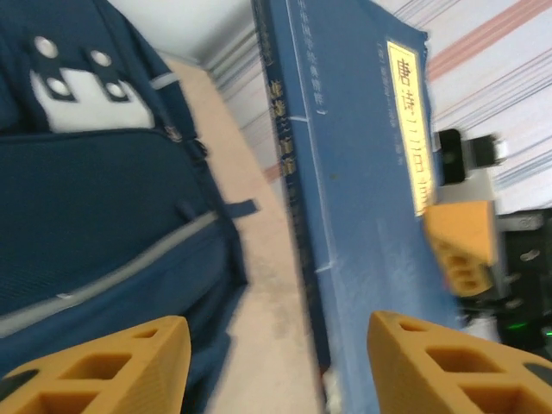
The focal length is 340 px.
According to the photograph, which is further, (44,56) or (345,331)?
(44,56)

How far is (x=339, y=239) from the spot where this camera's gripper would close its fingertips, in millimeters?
39

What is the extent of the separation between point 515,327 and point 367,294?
0.710 ft

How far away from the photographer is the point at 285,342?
1.495ft

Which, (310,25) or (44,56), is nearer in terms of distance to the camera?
(310,25)

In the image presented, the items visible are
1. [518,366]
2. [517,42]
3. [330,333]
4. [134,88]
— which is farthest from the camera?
[517,42]

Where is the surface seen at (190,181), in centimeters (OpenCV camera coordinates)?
(-8.5, -2.4, 34.8)

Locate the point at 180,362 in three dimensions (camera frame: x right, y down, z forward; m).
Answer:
(-0.024, 0.041, 0.088)

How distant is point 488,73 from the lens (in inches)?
21.30

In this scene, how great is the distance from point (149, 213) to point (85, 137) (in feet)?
0.254

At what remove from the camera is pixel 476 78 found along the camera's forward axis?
1.800 feet

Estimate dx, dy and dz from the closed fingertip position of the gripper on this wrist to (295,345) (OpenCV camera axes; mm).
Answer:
(32, 164, 378)

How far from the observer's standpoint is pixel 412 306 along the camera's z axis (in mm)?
151

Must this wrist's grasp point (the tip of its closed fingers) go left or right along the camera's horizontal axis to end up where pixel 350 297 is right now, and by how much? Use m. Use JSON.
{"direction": "right", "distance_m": 0.026}

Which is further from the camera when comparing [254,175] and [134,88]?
[254,175]

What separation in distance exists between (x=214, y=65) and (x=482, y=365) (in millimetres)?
756

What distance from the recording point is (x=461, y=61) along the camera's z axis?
0.552 m

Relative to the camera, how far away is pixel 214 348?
10.14 inches

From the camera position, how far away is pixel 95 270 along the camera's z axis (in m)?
0.225

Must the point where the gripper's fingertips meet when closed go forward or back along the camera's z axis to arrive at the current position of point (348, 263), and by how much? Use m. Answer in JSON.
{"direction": "forward", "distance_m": 0.024}

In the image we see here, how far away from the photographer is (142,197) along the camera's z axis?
0.945 feet

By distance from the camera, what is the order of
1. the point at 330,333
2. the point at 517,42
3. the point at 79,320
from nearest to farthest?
1. the point at 330,333
2. the point at 79,320
3. the point at 517,42

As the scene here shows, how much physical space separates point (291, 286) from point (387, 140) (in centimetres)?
41.7

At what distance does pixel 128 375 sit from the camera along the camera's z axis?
0.062 m

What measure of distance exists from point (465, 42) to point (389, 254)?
1.846ft

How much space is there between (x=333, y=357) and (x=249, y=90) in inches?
26.63

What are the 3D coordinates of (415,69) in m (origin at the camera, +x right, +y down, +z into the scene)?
(0.080, -0.076, 0.188)
